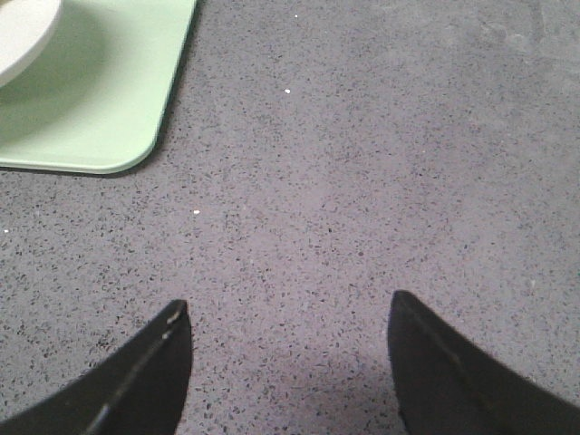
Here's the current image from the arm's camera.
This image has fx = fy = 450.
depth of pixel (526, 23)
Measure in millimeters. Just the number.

462

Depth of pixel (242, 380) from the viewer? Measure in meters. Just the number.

0.254

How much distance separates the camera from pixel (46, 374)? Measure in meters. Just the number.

0.250

